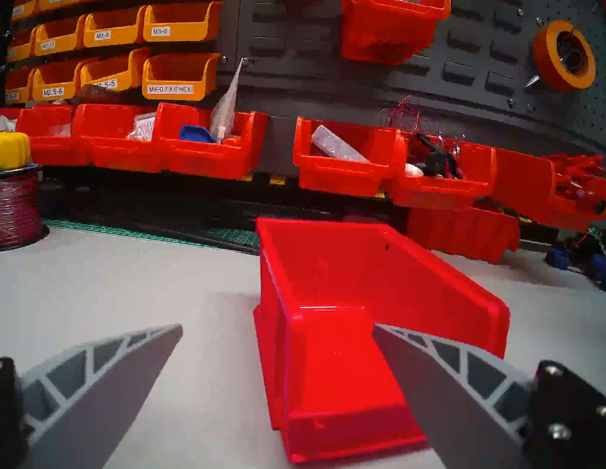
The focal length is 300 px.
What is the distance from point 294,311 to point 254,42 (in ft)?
1.485

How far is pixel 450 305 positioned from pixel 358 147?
326 millimetres

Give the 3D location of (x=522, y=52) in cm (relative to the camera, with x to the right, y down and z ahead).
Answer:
(35.3, -29.1, 40.9)

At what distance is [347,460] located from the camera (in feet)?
0.409

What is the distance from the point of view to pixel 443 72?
0.427 metres

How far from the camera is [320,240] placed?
0.672ft

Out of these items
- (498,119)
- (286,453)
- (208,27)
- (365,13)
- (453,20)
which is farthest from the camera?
(498,119)

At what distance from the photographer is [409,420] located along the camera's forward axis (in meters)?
0.125

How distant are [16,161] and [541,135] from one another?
2.457 feet

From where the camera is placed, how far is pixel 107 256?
0.281 meters

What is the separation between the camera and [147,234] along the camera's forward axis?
0.349 meters

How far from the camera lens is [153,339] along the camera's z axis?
8.6 cm

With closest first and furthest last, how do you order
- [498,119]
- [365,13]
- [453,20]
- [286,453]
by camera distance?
1. [286,453]
2. [365,13]
3. [453,20]
4. [498,119]

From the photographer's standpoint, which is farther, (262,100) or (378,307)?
(262,100)

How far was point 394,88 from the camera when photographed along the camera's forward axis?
17.36 inches

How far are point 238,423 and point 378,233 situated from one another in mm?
151

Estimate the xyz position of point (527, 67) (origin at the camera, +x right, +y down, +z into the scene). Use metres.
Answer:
(0.364, -0.269, 0.416)

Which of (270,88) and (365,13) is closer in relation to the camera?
(365,13)

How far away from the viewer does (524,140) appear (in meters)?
0.463

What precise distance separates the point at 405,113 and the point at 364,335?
0.377 metres

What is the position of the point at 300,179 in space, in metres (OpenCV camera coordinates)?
(-0.001, -0.058, 0.313)

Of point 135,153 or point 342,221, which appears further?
point 342,221

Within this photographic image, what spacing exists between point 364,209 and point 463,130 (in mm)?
201
